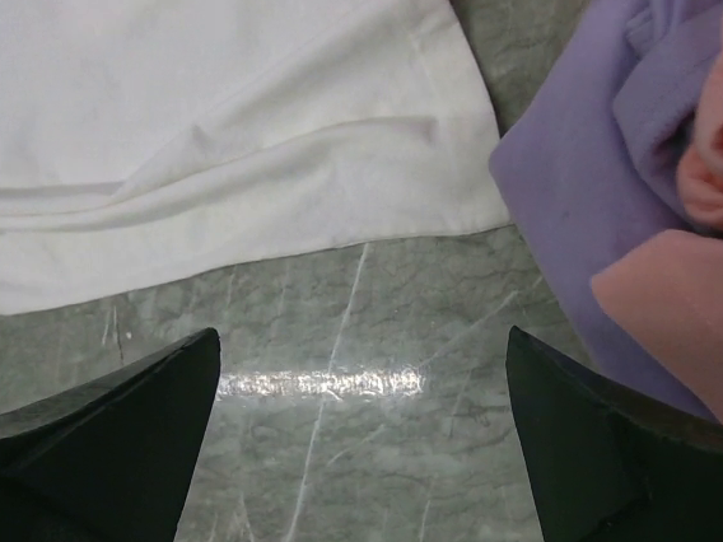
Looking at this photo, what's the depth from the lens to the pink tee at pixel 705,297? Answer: 5.0 inches
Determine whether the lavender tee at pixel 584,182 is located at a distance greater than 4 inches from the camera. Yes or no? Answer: Yes
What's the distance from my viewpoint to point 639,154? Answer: 5.9 inches
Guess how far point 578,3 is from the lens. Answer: 9.3 inches
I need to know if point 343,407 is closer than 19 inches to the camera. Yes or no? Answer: Yes
